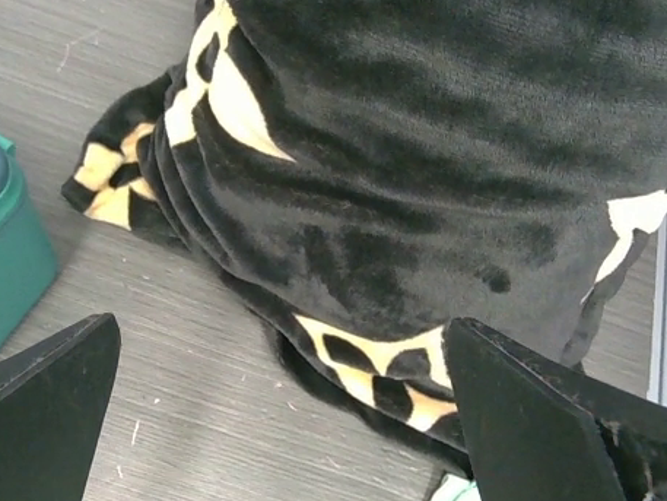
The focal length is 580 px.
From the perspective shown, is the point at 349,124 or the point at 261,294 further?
the point at 261,294

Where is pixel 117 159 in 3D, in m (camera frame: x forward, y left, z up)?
(0.428, 0.166, 0.069)

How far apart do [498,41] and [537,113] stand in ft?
0.13

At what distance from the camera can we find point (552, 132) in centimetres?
27.8

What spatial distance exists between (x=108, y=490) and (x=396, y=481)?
0.20 m

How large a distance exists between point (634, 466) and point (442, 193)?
0.23 m

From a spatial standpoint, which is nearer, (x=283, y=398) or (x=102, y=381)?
(x=102, y=381)

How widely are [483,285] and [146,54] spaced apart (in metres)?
0.35

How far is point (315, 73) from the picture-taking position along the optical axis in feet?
0.93

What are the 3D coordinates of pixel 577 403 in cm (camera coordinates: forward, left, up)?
(9.0, -3.7, -2.3)

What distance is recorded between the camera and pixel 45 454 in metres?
0.10

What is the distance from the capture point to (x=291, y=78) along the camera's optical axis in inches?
11.52

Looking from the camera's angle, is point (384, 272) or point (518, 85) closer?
point (518, 85)

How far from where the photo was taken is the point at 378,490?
15.96 inches

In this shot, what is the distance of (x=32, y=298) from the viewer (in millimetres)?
378

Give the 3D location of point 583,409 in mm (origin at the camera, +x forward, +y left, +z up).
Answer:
(88, -37, -24)

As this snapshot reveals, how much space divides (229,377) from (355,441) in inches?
4.01

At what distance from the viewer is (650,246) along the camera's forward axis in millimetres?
567

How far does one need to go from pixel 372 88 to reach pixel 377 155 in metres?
0.03

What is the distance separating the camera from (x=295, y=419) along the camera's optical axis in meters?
0.41

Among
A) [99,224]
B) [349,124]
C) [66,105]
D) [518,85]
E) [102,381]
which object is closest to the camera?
[102,381]

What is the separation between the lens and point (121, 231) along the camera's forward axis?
1.405 feet

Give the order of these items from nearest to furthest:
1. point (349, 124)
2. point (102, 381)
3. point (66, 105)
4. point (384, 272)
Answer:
point (102, 381) < point (349, 124) < point (384, 272) < point (66, 105)
